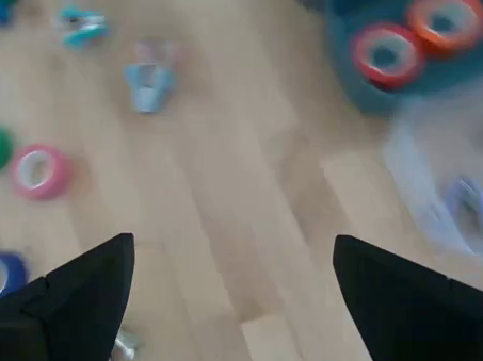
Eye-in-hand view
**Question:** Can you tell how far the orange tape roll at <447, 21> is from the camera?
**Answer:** 0.339 metres

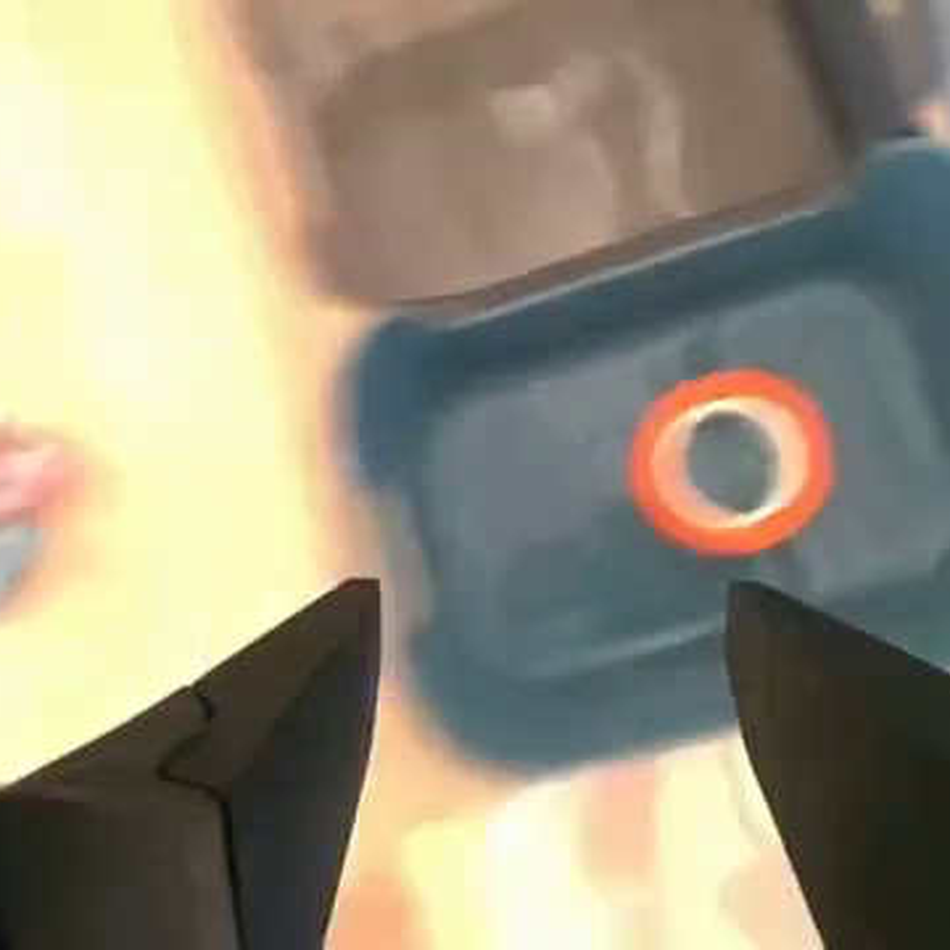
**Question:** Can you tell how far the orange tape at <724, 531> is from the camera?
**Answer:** 0.299 metres

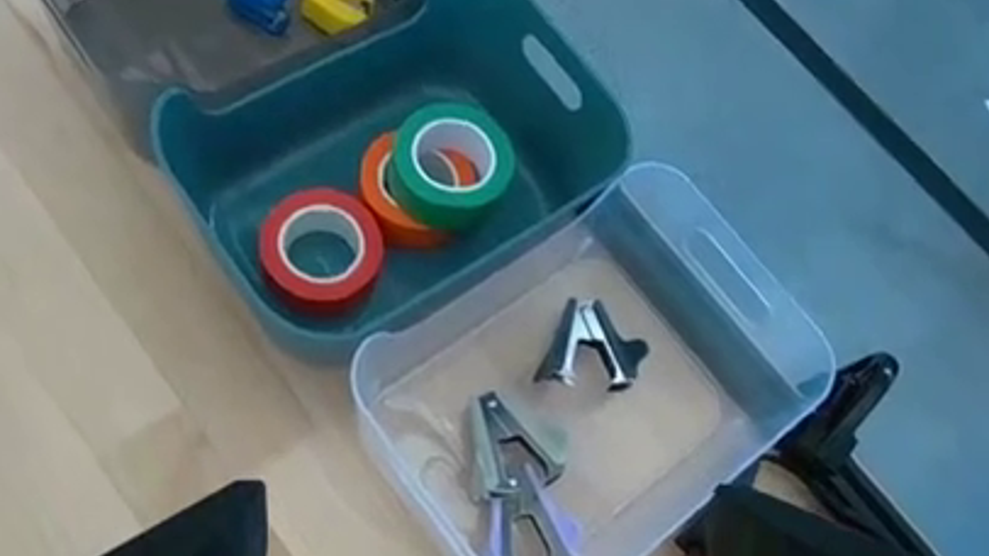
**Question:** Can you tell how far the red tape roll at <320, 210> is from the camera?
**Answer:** 0.403 metres

